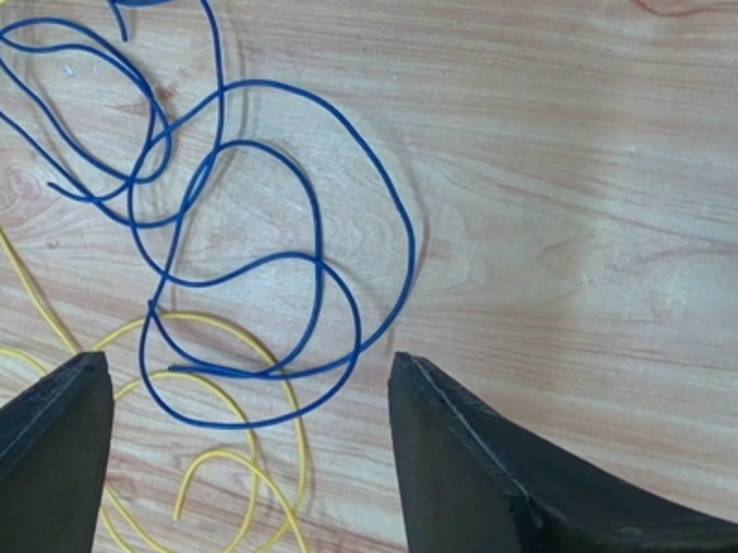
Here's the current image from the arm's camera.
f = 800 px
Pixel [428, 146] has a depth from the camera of 0.251 m.
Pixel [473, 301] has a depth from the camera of 0.256 m.
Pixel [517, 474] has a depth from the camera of 0.090 m.
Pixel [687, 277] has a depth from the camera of 0.241 m.
